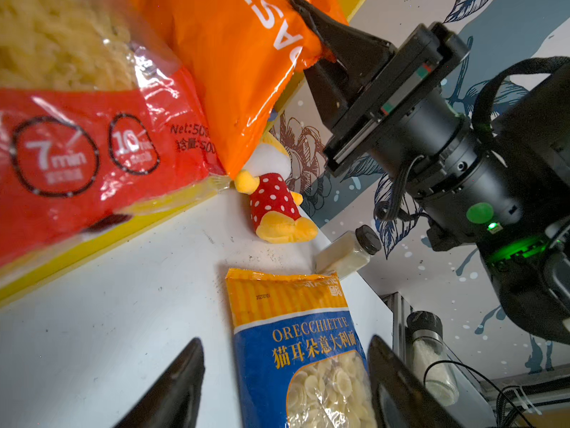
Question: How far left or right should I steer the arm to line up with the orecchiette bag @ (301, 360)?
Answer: 0.7 inches to the right

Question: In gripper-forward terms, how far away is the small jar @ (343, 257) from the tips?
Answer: 9.1 inches

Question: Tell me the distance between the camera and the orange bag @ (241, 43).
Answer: 4.8 inches

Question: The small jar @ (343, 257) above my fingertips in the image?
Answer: yes

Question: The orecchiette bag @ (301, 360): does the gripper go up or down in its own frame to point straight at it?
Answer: down

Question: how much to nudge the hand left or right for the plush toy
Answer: 0.1 inches to the left

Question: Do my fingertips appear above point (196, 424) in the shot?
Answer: yes

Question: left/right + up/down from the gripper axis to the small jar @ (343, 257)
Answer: 3.7 inches to the right; 5.3 inches down

